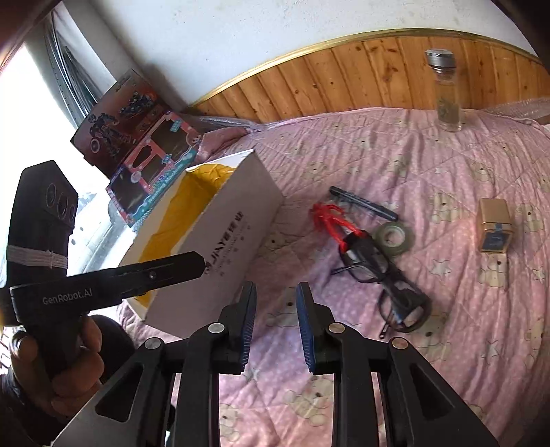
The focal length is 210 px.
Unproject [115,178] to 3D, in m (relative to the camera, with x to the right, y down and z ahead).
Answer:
(-0.725, -0.249, 0.736)

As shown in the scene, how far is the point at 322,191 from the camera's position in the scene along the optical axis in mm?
372

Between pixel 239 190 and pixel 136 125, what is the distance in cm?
81.5

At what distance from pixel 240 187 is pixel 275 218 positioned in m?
0.10

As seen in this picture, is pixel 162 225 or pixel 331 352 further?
pixel 162 225

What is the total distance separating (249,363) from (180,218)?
14.08 inches

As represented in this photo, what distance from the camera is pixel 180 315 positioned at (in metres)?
0.24

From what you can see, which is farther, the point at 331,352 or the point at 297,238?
the point at 297,238

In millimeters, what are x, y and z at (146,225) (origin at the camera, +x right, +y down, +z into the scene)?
(-275, -17, 393)

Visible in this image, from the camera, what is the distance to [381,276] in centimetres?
21.0

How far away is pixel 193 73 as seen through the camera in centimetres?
62.3

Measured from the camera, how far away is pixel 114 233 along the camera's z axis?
359.8 cm

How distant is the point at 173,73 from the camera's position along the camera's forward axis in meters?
0.65

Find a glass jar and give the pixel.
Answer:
(447, 89)

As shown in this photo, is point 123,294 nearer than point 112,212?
Yes

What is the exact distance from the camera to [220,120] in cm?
76.1

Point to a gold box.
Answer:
[495, 225]

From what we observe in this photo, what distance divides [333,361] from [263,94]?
76.9 cm

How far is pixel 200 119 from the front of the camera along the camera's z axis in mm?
774
